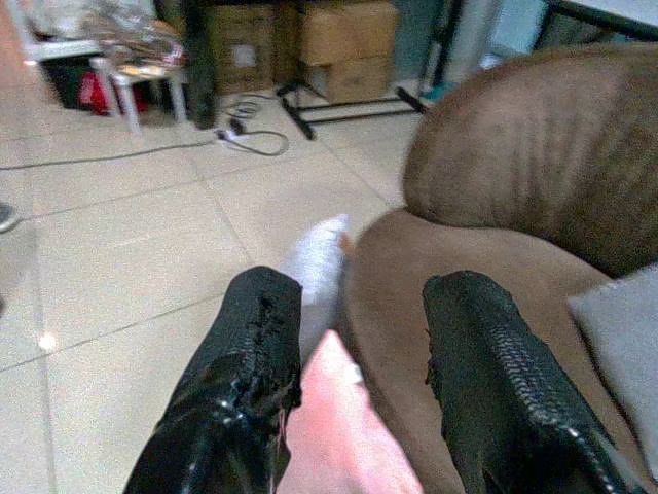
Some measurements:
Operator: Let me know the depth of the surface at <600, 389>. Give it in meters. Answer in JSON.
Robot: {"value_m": 0.576}
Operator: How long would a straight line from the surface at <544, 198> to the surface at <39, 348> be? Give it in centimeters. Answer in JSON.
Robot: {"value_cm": 118.8}
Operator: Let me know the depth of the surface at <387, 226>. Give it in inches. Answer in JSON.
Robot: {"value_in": 33.5}
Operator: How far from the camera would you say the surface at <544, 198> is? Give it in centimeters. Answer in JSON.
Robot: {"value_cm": 82.1}
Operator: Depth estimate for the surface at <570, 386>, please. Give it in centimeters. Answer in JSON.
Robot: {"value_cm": 6.8}
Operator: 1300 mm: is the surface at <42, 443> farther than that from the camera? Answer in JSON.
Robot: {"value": false}
